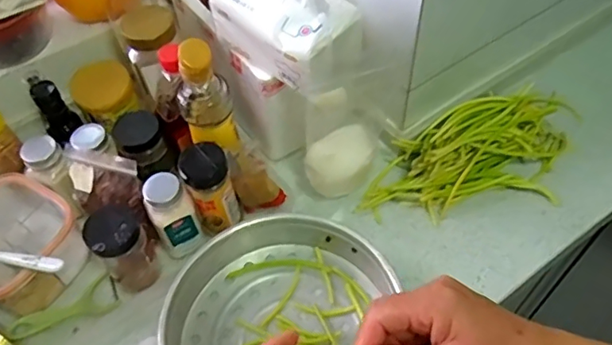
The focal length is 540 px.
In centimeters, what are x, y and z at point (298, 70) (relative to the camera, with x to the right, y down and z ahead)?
(-0.8, -11.0, 58.0)

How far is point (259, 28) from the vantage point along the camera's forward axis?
1.911 ft

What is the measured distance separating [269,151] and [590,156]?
17.64 inches

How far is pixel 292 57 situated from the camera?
573mm

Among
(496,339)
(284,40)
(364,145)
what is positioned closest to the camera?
(496,339)

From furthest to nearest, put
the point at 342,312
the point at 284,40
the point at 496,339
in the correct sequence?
the point at 342,312 → the point at 284,40 → the point at 496,339

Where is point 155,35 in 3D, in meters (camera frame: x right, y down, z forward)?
(-0.182, -0.165, 0.651)

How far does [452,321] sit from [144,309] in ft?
1.465

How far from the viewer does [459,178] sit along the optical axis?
2.297ft

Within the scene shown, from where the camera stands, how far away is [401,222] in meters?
0.702

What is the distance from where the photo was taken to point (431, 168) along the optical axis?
0.692 meters

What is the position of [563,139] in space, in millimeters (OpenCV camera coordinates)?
(364, -47, 764)

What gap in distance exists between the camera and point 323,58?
1.878 ft

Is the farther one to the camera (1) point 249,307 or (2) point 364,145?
(2) point 364,145

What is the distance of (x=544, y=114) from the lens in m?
0.751

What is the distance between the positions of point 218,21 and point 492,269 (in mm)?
444

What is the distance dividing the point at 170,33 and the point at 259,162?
0.192 metres

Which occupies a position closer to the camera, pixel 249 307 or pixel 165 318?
pixel 165 318

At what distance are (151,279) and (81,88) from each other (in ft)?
0.845

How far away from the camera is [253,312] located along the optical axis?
2.098 feet

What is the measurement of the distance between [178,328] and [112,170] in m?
0.194

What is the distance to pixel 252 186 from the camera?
67.5 centimetres
